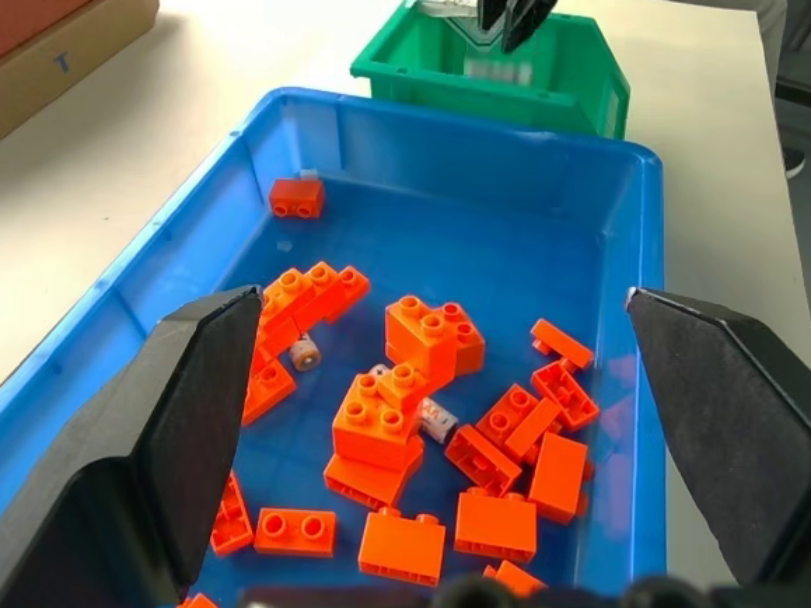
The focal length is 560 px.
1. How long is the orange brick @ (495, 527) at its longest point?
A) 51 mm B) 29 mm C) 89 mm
B
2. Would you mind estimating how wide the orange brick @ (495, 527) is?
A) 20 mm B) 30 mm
A
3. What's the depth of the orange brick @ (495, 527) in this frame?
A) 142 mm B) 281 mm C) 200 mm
C
